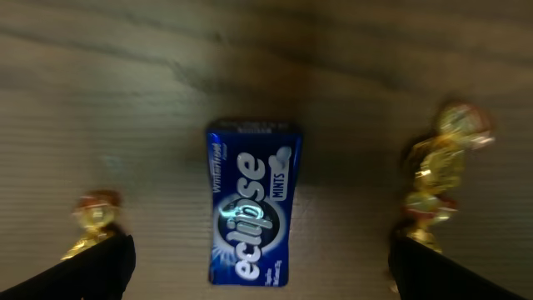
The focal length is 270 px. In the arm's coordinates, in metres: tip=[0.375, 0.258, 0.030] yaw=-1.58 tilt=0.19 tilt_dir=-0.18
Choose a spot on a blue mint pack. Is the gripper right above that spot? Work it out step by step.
Blue mint pack: at (254, 204)
Spot straight below the gripper: (264, 213)
Offset right in the picture ≈ -0.005 m
Offset up in the picture ≈ 0.004 m
Picture right, in the arm's axes = (cos(yaw), sin(yaw)) = (cos(-1.58), sin(-1.58)) = (-0.009, -1.000)
Picture up, in the arm's axes = (-sin(yaw), cos(yaw)) = (1.000, -0.009)
Move = offset right * picture right + offset up * picture up = -0.005 * (-0.009, -1.000) + 0.004 * (1.000, -0.009) = (0.004, 0.005) m
Goal = tip + move = (0.375, 0.258) + (0.004, 0.005) = (0.379, 0.263) m
Length of the move = sqrt(0.004^2 + 0.005^2) = 0.006 m
Lined up (within 0.02 m)? 0.006 < 0.02, so yes
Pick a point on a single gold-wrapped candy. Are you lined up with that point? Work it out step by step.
Single gold-wrapped candy: at (94, 218)
Spot straight below the gripper: (264, 213)
Offset right in the picture ≈ -0.083 m
Offset up in the picture ≈ -0.014 m
Picture right, in the arm's axes = (cos(yaw), sin(yaw)) = (cos(-1.58), sin(-1.58)) = (-0.009, -1.000)
Picture up, in the arm's axes = (-sin(yaw), cos(yaw)) = (1.000, -0.009)
Move = offset right * picture right + offset up * picture up = -0.083 * (-0.009, -1.000) + (-0.014) * (1.000, -0.009) = (-0.013, 0.083) m
Goal = tip + move = (0.375, 0.258) + (-0.013, 0.083) = (0.362, 0.341) m
Length of the move = sqrt((-0.013)^2 + 0.083^2) = 0.084 m
Lined up (within 0.02 m)? 0.084 >= 0.02, so no
